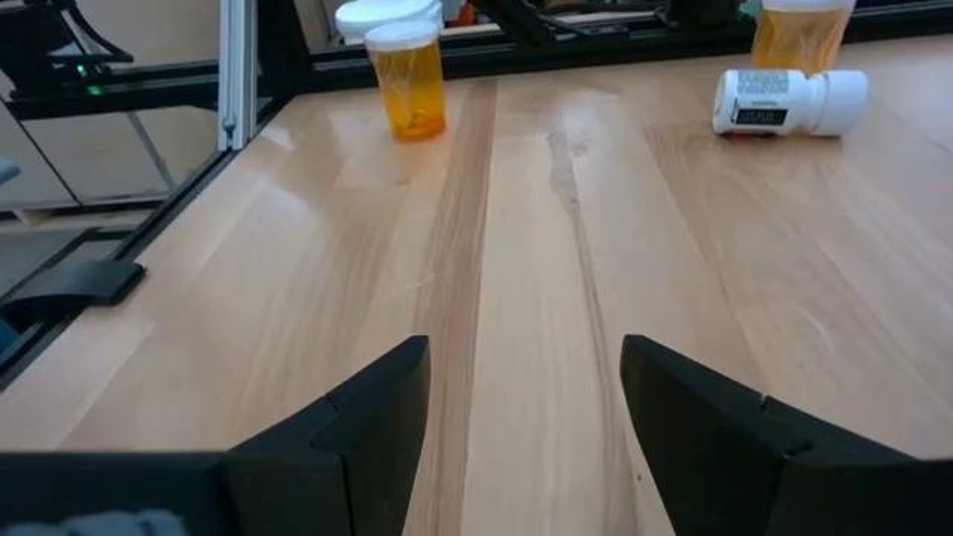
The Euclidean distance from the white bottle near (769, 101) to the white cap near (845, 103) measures 3.6 centimeters.
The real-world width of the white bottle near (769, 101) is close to 3.2 centimeters.
